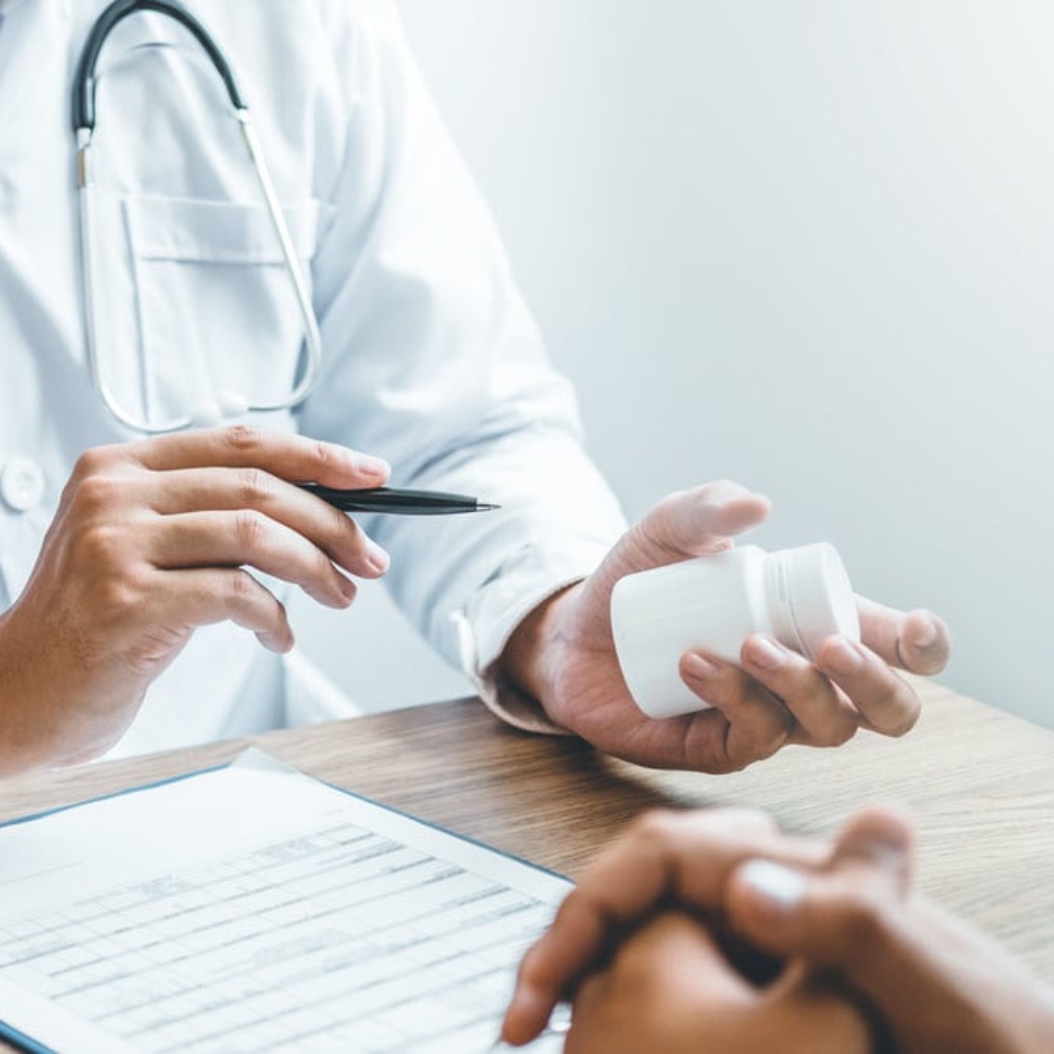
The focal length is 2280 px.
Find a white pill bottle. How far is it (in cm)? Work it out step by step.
Position in the image: (725, 614)
Edges: (617, 647), (845, 578)
Apparent span = sqrt((845 - 617)**2 + (647 - 578)**2) = 238 px
Physical span ~ 8.2 cm
Depth = focal length * physical span / apparent span = 2280 * 8.2 / 238 = 78.6 cm
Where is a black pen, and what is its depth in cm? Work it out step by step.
Position in the image: (397, 502)
Edges: (300, 487), (500, 506)
Apparent span = sqrt((500 - 300)**2 + (506 - 487)**2) = 201 px
Physical span ~ 7.1 cm
Depth = focal length * physical span / apparent span = 2280 * 7.1 / 201 = 80.5 cm
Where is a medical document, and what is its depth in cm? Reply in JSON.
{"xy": [211, 920], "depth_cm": 72.2}
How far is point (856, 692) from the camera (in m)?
0.782
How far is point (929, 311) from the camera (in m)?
1.050
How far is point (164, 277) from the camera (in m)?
1.016
